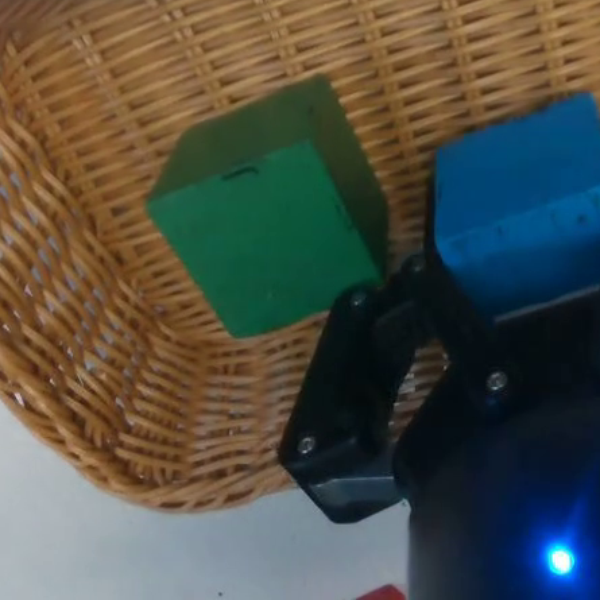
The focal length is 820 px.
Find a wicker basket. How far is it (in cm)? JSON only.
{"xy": [437, 46], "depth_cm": 24.7}
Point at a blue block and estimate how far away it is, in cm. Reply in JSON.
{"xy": [562, 212], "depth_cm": 18.9}
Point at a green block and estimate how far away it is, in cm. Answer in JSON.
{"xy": [266, 198], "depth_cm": 21.3}
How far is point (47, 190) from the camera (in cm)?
26.6
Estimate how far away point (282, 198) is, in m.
0.213
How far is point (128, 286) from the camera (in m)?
0.291
